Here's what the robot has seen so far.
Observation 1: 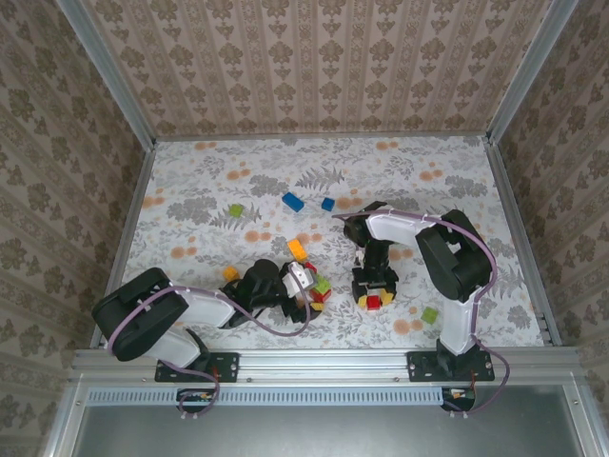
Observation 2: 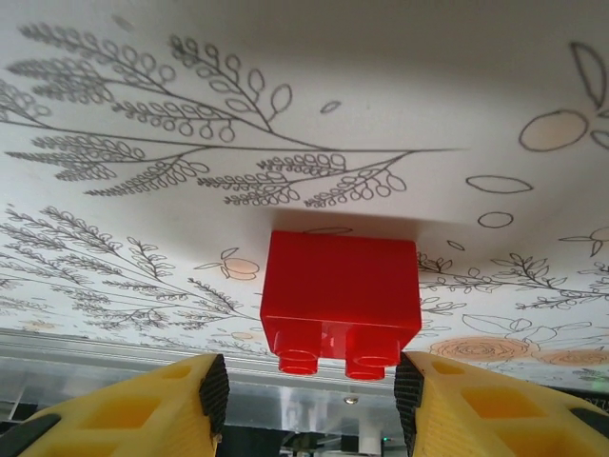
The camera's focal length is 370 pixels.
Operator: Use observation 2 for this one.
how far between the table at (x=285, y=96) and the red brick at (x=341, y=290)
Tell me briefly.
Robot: Around 4.1 cm, point to point.
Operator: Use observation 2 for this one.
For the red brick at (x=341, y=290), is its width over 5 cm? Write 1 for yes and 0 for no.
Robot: 0
